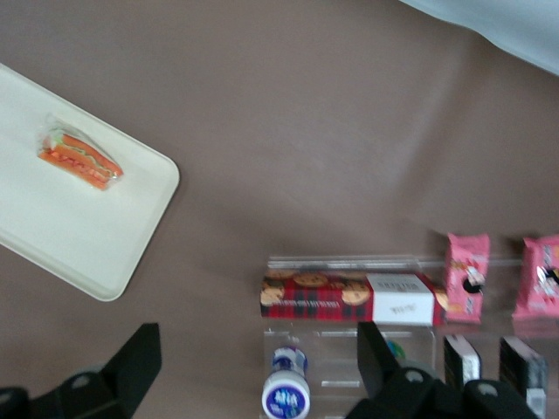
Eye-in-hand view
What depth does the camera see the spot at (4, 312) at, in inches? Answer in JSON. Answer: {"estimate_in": 22.9}
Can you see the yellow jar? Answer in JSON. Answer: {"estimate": false}
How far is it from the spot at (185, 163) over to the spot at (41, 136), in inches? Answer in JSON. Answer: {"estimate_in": 9.8}
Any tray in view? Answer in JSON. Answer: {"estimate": true}
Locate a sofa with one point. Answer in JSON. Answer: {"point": null}
